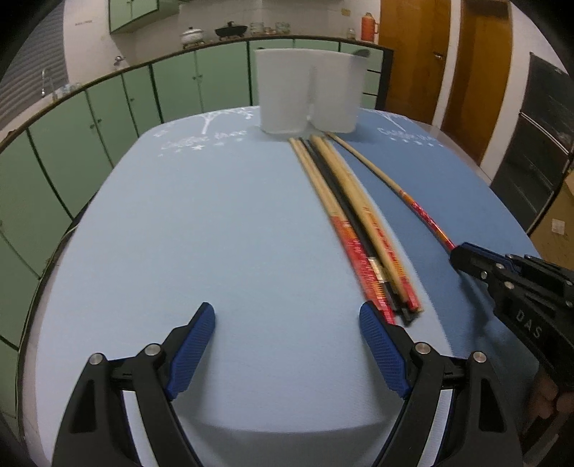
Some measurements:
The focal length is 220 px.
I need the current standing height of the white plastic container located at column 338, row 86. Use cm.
Its top is 11.2 centimeters up.
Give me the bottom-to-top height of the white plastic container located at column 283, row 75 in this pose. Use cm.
It's 11.3 centimeters tall.
